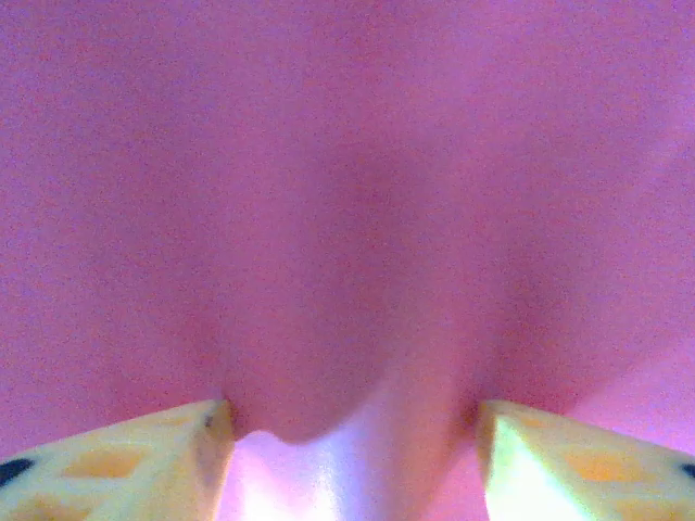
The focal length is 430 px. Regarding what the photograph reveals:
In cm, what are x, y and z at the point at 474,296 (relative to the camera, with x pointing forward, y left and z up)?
(8.3, -2.5, -0.7)

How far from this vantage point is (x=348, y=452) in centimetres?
9.5

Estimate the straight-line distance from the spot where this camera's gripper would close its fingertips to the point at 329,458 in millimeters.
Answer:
16

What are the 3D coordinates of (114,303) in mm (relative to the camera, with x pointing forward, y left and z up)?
(85, 46, -9)

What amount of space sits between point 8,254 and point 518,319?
10.0cm

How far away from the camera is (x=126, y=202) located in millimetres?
78

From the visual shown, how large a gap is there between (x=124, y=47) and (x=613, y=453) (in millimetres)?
104

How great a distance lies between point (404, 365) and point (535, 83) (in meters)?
0.058

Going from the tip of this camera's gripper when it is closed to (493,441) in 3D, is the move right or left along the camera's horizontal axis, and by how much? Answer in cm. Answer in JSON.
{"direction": "right", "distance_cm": 2.8}

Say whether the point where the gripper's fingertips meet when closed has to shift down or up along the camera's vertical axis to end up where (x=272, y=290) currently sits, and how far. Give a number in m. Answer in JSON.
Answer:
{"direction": "up", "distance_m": 0.024}

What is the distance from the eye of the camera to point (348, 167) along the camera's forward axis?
7.6 cm

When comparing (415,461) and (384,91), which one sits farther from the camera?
(415,461)

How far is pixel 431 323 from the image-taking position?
8.5 cm

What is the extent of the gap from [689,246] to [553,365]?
34 millimetres

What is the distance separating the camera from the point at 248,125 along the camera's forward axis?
74 mm

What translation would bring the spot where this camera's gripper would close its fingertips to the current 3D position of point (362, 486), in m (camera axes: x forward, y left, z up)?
(0.003, -0.002, -0.023)

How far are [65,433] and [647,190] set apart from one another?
5.11 inches

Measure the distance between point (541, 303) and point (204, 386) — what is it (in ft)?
0.234

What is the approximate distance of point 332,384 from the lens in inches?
3.54

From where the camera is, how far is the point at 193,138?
7.5 centimetres

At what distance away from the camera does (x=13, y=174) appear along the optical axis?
77mm

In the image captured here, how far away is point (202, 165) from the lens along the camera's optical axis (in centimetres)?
7.6

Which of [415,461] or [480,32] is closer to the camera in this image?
[480,32]

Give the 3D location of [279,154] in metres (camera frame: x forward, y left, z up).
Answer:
(0.075, 0.012, 0.019)
